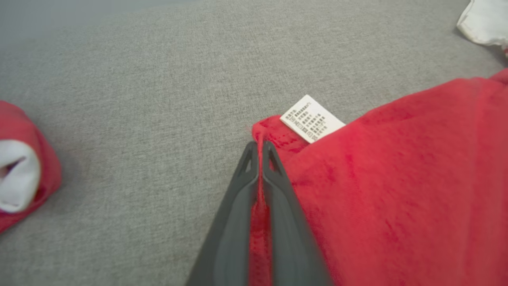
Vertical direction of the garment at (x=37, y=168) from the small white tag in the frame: down
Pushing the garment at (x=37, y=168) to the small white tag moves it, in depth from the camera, farther
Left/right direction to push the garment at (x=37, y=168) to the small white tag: right.
